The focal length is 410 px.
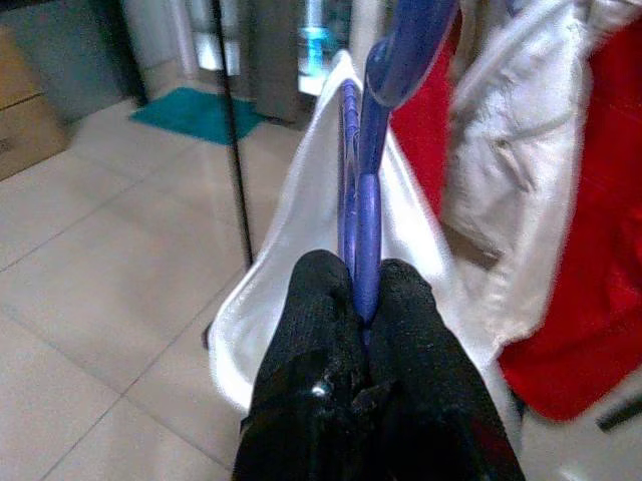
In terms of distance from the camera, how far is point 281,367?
6.1cm

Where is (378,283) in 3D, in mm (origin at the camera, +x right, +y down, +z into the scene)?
(12, 9, 81)

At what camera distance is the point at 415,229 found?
0.449ft

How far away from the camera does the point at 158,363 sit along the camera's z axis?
924mm

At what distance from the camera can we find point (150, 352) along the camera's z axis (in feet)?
3.088

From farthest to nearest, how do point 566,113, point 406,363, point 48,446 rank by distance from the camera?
point 48,446 → point 566,113 → point 406,363

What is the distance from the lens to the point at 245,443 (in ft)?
0.191

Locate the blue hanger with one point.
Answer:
(363, 206)

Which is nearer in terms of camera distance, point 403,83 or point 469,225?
point 403,83

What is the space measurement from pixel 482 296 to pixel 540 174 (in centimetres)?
17.1

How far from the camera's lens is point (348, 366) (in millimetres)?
62

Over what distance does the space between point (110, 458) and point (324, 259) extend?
91.6 centimetres

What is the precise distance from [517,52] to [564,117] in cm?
7.0

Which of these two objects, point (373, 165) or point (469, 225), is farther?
point (469, 225)

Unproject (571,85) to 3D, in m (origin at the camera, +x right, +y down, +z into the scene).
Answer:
(0.201, -0.121, 0.320)

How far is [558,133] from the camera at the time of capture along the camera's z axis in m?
0.335

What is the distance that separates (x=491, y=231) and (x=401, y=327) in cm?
42.3

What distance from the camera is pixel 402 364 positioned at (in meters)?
0.063
